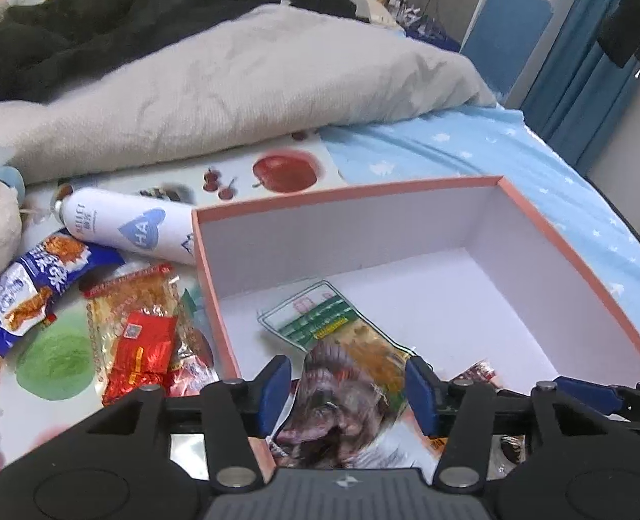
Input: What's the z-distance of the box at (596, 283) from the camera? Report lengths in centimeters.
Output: Maybe 29.8 cm.
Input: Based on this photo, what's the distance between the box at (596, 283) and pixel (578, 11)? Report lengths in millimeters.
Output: Roughly 2234 mm in a straight line.
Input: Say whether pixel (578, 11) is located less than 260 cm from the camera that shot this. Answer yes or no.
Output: Yes
